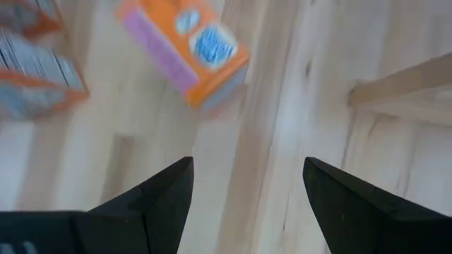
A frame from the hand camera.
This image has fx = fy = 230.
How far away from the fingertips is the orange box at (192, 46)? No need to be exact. 6 cm in a straight line.
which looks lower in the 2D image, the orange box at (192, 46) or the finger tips The finger tips are lower in the 2D image.
